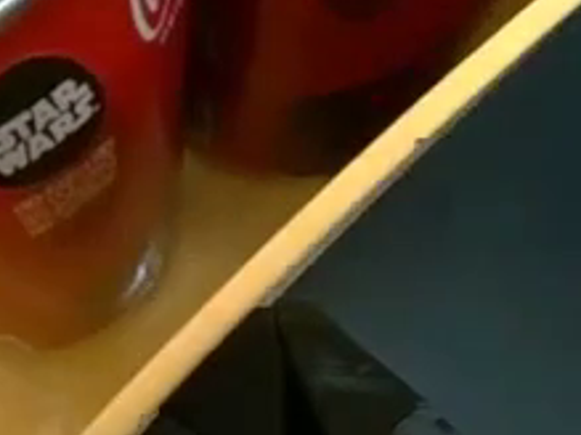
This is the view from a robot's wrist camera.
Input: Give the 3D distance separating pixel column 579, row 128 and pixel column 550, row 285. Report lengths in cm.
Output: Approximately 3.8 cm.
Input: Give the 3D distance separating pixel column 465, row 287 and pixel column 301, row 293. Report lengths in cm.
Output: Approximately 3.5 cm.
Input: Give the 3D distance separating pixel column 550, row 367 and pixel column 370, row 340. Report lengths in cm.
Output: Approximately 3.8 cm.
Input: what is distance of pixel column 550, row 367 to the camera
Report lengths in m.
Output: Estimated at 0.190 m.
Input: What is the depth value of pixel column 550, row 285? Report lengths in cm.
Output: 19.5 cm from the camera.
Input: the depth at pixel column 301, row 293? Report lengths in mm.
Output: Approximately 189 mm.
